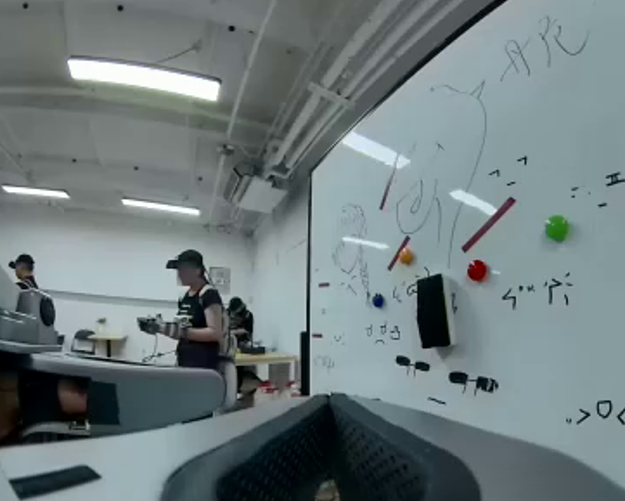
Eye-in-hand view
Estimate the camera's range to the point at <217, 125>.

The point at <217, 125> sits about 296.1cm away.

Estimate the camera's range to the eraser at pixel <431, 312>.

The eraser at pixel <431, 312> sits about 36.3cm away.

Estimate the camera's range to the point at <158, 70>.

The point at <158, 70> sits about 158.0cm away.

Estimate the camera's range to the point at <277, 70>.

The point at <277, 70> sits about 233.4cm away.

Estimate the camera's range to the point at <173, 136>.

The point at <173, 136> sits about 303.3cm away.

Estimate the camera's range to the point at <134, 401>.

The point at <134, 401> sits about 8.8cm away.

